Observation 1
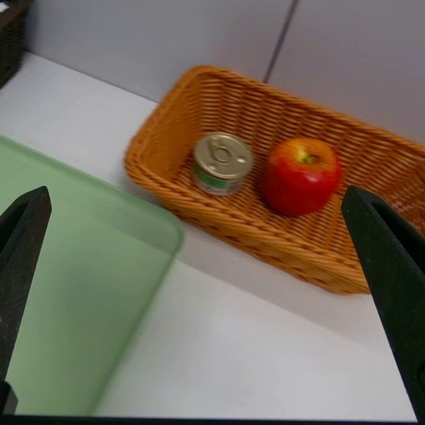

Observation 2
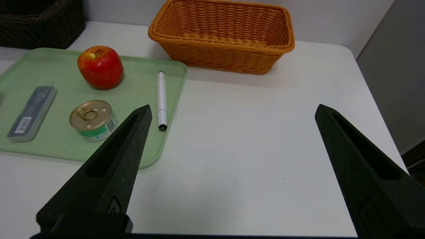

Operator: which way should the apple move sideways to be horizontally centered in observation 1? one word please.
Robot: Left
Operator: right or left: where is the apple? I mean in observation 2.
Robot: Left
